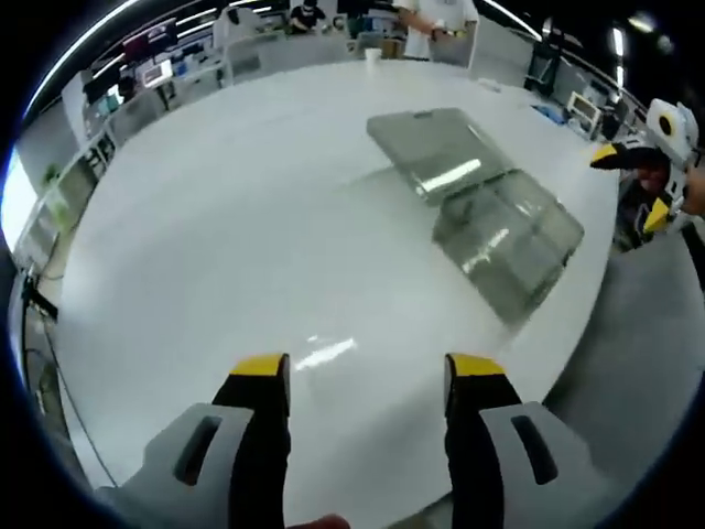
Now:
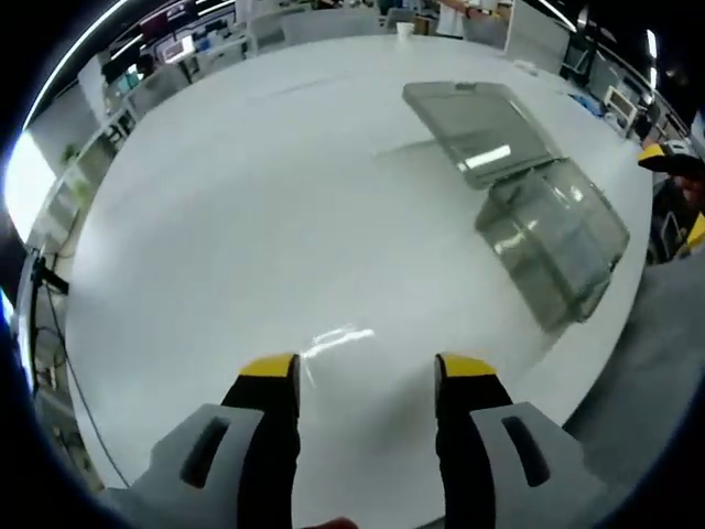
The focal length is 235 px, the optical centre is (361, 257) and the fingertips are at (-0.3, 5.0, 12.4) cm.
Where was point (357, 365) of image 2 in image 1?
[343, 372]
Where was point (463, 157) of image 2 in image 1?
[419, 180]
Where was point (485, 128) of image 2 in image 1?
[440, 151]
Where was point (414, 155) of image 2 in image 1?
[381, 182]
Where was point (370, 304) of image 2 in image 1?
[349, 318]
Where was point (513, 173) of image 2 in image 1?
[463, 189]
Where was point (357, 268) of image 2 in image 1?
[335, 287]
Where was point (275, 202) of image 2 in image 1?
[258, 229]
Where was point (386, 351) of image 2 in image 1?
[369, 359]
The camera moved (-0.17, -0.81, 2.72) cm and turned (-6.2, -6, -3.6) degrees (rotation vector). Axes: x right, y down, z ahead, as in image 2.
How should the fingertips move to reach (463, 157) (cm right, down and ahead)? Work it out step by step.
Same point in image 1: (419, 180)
Lens distortion: too large to triangulate
Depth: about 15.6 cm
Right of the camera: about 7.8 cm
Down from the camera: about -7.7 cm
Offset = (right, down, depth) - fingertips = (7.8, -7.7, 15.6) - (-0.3, 5.0, 12.4) = (8.1, -12.7, 3.2) cm
Between the fingers? no
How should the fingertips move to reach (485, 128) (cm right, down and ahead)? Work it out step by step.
Same point in image 1: (440, 151)
Lens distortion: too large to triangulate
Depth: about 17.5 cm
Right of the camera: about 11.7 cm
Down from the camera: about -12.2 cm
Offset = (right, down, depth) - fingertips = (11.7, -12.2, 17.5) - (-0.3, 5.0, 12.4) = (12.0, -17.2, 5.1) cm
Between the fingers? no
